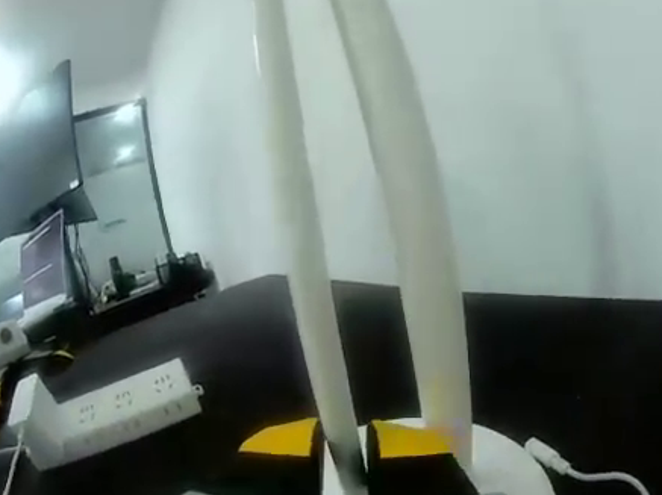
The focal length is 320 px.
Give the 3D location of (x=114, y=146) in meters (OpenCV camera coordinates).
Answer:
(-1.903, -0.933, 2.249)

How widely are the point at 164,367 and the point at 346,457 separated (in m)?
0.263

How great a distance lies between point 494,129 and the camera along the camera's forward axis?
32.1cm

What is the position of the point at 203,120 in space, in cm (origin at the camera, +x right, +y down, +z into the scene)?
(-49.1, -49.8, 110.1)

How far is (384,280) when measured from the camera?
1.775 ft

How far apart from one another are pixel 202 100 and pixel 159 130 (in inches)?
44.39

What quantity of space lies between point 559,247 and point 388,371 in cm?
23.5

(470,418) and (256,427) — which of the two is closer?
(470,418)

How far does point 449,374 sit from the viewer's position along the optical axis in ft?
0.292

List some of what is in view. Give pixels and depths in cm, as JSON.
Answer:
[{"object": "lamp", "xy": [417, 197], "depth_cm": 8.2}, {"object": "power strip", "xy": [109, 409], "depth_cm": 21.0}]

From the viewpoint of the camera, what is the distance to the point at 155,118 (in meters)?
2.006

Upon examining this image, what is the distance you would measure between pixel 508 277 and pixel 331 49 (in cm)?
47.0

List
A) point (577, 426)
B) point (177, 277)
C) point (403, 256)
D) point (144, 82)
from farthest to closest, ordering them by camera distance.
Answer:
point (144, 82) > point (177, 277) > point (577, 426) > point (403, 256)

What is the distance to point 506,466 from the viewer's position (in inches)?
4.10

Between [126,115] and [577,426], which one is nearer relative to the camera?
[577,426]

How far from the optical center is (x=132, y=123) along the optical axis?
2302mm

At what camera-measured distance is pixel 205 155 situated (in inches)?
45.70

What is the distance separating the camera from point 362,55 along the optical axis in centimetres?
7.8
